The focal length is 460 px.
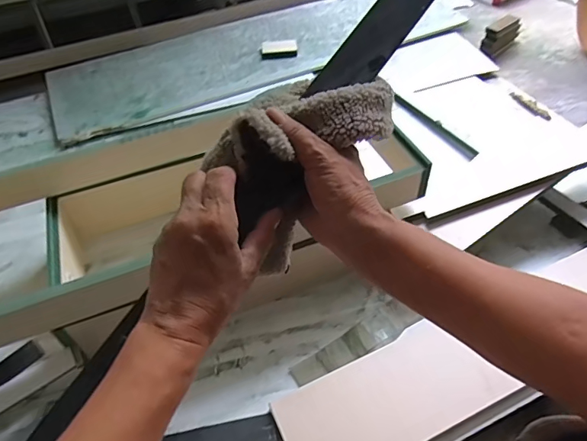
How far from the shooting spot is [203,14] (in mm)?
1428

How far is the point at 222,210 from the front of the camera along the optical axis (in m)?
0.31

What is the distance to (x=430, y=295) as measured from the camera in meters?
0.33

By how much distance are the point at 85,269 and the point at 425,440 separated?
2.052 ft

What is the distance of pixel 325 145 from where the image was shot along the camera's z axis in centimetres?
34.6

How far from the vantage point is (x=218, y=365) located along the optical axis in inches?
27.87

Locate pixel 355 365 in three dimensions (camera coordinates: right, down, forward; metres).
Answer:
(0.088, 0.205, 0.648)

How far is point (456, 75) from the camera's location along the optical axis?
1164 millimetres

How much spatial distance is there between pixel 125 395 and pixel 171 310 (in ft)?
0.19

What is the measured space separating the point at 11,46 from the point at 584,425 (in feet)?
4.67

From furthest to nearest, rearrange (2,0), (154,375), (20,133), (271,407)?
(2,0)
(20,133)
(271,407)
(154,375)

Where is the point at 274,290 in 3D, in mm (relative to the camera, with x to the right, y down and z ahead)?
(-33, 117, 772)

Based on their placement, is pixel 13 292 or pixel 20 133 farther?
pixel 20 133

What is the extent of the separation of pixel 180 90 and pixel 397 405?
876 mm

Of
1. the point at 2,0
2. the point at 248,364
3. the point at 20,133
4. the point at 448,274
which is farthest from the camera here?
the point at 2,0

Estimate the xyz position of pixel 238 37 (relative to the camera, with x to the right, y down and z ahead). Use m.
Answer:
(-0.149, -0.501, 1.259)

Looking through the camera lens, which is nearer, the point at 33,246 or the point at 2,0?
the point at 33,246

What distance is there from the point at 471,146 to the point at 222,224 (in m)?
0.80

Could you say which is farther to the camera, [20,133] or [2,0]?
[2,0]

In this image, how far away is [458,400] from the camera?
1.926 feet

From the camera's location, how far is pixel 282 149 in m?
0.34

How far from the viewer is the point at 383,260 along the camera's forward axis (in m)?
0.33

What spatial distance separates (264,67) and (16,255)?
28.13 inches
